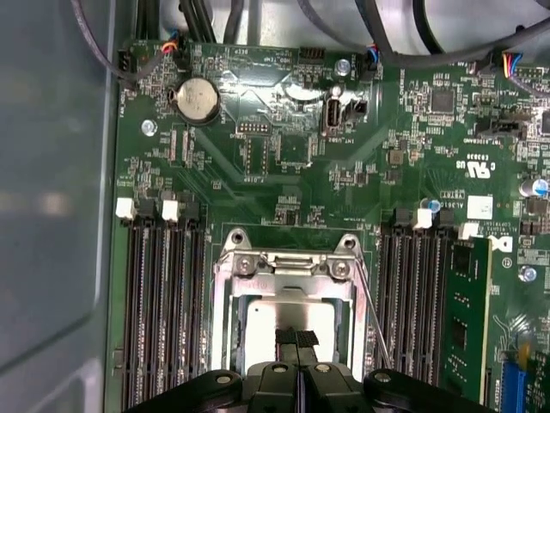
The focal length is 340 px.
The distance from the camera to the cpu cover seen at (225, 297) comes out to 0.167 metres.
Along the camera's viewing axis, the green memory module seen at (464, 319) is 0.151 metres out.
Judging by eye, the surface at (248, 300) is 0.164 metres from the camera.
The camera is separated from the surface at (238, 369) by 0.163 metres.
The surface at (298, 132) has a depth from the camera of 0.169 metres.
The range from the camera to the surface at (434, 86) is 0.171 metres.
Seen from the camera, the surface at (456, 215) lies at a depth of 0.171 metres.
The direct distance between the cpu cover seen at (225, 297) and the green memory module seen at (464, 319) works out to 0.110 metres.
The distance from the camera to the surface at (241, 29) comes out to 0.184 metres.
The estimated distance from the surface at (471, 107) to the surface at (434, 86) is 0.022 metres.
